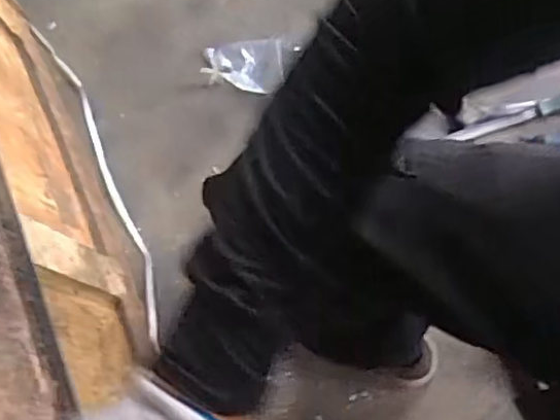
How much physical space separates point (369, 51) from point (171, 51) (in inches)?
32.69

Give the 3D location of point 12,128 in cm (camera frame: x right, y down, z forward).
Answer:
(-34.2, -10.5, 88.5)

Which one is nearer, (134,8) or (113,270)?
(113,270)

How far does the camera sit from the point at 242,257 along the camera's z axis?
34.9 cm

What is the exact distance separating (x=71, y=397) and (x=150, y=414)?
0.539 feet

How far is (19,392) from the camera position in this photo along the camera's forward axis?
18.87 inches

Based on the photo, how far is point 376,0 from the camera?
0.348 meters

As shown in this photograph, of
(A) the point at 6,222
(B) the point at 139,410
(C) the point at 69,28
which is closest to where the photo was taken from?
(B) the point at 139,410

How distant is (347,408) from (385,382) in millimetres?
61

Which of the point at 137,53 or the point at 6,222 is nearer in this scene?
the point at 6,222

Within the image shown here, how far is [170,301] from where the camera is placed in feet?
3.278

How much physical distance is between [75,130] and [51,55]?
0.153 metres

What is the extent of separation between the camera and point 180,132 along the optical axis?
1.029 metres

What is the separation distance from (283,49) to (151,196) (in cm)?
29.9

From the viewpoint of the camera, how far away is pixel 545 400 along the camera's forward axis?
519 mm

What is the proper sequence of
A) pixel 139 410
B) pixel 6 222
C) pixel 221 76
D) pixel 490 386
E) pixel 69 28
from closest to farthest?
pixel 139 410 < pixel 6 222 < pixel 490 386 < pixel 221 76 < pixel 69 28

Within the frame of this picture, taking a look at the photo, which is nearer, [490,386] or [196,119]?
[490,386]

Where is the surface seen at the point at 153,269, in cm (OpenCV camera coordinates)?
(-18.5, 8.7, 100.8)

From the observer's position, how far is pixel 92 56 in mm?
1152

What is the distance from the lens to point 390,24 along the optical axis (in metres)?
0.351

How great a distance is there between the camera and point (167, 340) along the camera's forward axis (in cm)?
98.4

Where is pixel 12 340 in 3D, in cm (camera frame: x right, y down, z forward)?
(-18.9, 9.2, 49.1)

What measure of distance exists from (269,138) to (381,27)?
8.3cm
